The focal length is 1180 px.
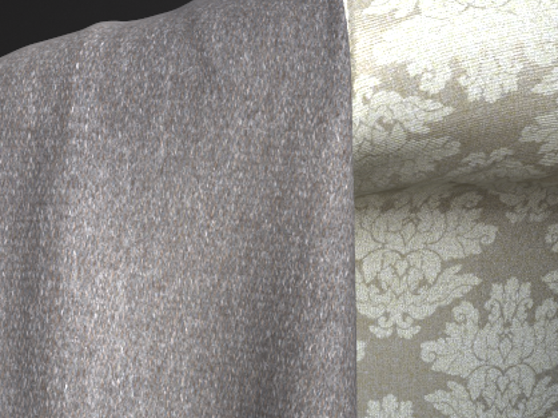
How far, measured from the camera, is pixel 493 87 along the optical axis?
1039 millimetres

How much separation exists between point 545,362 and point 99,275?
502 millimetres

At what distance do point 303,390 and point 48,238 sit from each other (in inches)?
9.9

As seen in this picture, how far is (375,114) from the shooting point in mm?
1033

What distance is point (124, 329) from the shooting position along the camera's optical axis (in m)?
1.01

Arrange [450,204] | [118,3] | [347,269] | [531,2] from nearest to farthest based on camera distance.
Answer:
[347,269], [531,2], [450,204], [118,3]

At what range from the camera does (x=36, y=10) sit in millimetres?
5713

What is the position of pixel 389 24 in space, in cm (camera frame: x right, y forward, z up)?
(9, 103, 15)

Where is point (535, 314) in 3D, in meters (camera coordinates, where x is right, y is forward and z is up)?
(0.26, 1.24, -0.11)

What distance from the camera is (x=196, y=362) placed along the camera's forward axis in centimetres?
101

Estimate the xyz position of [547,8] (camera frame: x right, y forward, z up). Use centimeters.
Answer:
(23, 106, 17)

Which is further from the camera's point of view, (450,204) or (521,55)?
(450,204)

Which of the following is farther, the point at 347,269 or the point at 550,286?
the point at 550,286

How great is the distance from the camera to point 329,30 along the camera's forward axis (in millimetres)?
1022

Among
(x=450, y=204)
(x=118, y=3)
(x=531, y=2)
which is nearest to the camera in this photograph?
(x=531, y=2)

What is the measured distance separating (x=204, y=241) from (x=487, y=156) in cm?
26

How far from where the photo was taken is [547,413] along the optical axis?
1252 mm

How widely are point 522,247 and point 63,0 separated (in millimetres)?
4769

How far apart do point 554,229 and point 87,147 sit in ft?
1.62

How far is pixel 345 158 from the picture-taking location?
1.00m

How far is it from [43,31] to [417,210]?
15.6 ft

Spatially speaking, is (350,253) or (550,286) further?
(550,286)

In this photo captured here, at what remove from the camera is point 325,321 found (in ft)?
3.18
